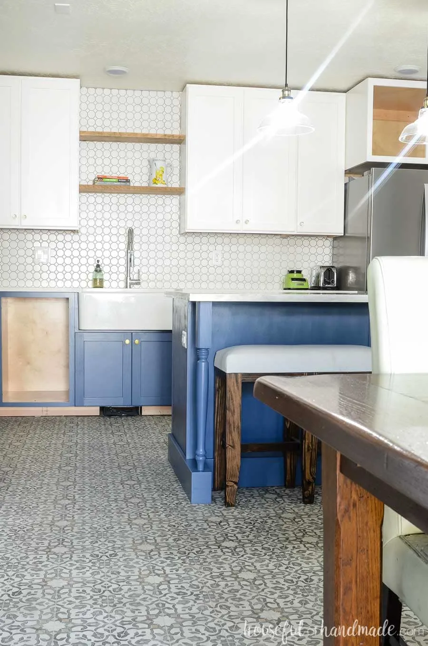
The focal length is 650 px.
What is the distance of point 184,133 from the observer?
499cm

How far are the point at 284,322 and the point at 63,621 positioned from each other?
5.74 feet

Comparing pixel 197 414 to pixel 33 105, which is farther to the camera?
pixel 33 105

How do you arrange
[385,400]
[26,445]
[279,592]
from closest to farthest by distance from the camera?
[385,400] < [279,592] < [26,445]

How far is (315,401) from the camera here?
3.29ft

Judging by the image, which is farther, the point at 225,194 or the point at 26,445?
the point at 225,194

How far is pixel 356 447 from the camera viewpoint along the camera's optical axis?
80 centimetres

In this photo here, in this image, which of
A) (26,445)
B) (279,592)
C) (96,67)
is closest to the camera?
(279,592)

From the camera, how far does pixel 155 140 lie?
16.7 ft

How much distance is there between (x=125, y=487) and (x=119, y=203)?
2.81m

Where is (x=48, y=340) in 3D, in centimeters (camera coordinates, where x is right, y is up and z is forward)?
(-135, -14, 527)

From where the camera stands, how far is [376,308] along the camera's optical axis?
4.55 feet

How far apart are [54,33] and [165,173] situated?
56.3 inches

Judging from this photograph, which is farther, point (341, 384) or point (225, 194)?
point (225, 194)

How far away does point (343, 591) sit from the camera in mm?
1031

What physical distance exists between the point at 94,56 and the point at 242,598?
3.75 metres

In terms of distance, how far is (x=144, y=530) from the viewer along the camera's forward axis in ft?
8.09

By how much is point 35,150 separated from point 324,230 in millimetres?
2293

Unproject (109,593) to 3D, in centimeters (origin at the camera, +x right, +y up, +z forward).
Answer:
(-31, -81, 192)

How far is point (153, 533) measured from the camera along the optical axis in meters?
2.43

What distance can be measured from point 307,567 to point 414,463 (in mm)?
1609

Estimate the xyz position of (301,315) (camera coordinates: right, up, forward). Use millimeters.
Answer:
(425, 37, 3123)

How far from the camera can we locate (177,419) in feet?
10.9
